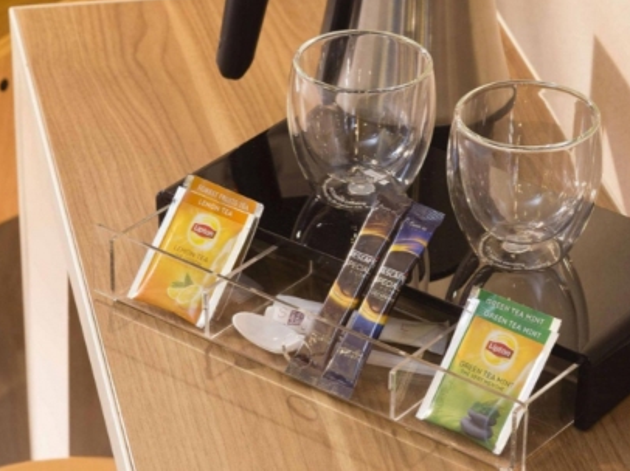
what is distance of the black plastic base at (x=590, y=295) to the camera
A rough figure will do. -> The camera is 93 centimeters from the black plastic base at (x=590, y=295).
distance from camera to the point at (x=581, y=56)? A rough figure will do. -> About 125 centimeters.
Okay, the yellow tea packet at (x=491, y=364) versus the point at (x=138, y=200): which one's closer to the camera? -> It's the yellow tea packet at (x=491, y=364).
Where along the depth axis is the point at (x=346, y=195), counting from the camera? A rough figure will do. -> It's about 101 centimeters away.
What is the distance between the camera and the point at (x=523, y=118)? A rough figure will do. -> Looks like 99 centimeters.
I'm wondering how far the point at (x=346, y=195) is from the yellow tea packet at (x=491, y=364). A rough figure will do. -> About 15 centimeters apart.
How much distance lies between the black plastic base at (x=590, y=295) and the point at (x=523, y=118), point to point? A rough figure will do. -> Roughly 11 centimeters in a straight line.
